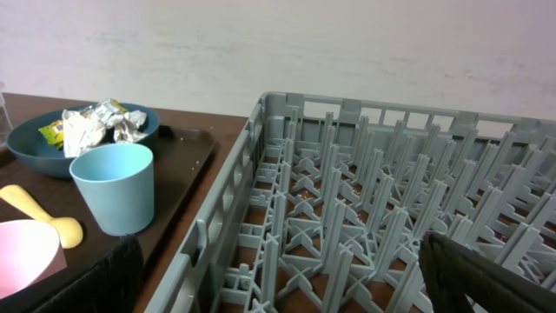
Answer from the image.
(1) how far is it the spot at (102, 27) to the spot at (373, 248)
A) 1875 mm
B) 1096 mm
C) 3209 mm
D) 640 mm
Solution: D) 640 mm
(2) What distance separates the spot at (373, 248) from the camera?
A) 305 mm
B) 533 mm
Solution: A) 305 mm
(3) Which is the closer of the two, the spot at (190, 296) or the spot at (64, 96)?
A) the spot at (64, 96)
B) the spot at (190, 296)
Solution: B) the spot at (190, 296)
